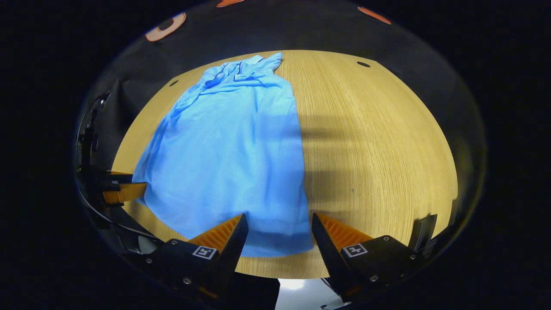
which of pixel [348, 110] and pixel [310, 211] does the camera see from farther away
I think pixel [348, 110].
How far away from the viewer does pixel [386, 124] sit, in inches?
That's 7.1 inches.
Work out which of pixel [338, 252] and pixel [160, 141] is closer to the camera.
It's pixel [338, 252].
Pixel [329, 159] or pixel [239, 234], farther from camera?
It would be pixel [329, 159].
